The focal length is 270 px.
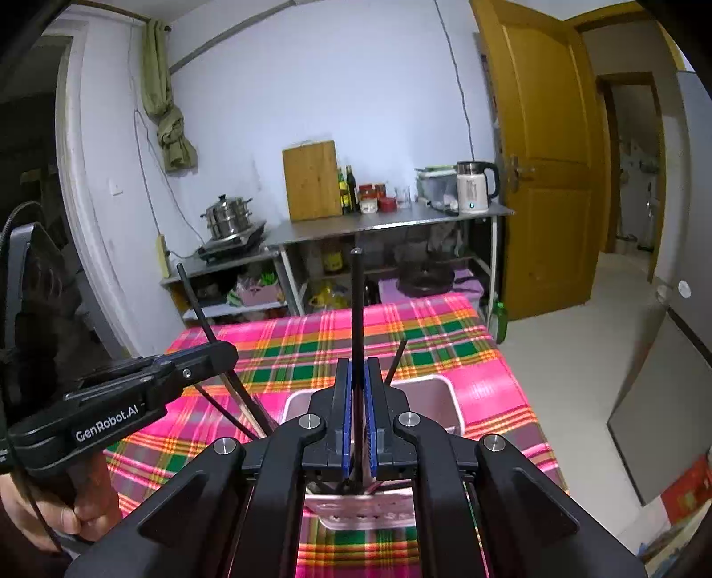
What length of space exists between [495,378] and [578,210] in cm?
150.5

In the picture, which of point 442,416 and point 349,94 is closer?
point 442,416

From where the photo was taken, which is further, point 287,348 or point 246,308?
point 246,308

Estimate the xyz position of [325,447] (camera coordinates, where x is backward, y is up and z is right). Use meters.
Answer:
(-0.072, -0.043, -0.009)

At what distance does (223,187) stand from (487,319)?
176.9cm

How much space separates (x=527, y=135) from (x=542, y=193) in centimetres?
31.8

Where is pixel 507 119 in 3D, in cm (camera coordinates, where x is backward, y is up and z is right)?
(-96.5, 87.3, 74.6)

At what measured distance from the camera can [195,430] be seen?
36.6 cm

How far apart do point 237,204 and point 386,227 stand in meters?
0.782

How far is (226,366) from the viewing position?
0.151m

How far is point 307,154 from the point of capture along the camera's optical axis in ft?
4.524

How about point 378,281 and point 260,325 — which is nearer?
point 260,325

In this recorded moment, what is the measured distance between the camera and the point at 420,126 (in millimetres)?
1318

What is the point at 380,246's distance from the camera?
155.5 cm

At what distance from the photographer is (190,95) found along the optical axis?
45.02 inches

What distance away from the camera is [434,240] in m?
1.476

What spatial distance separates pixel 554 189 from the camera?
3.622ft
